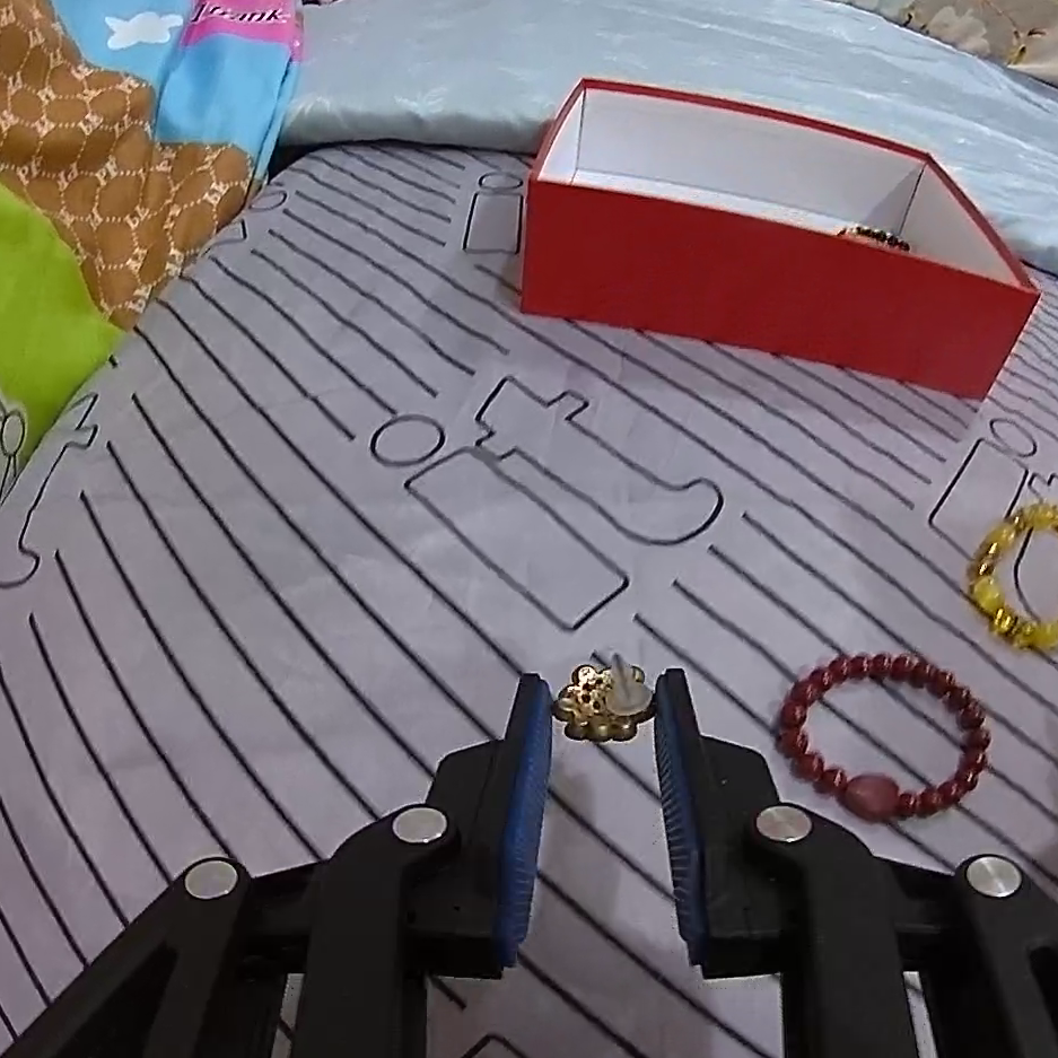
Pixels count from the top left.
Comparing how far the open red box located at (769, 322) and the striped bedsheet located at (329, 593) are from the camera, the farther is the open red box.
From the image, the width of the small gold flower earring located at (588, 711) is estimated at 16 mm.
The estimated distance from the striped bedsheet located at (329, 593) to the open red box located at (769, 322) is 209 mm.
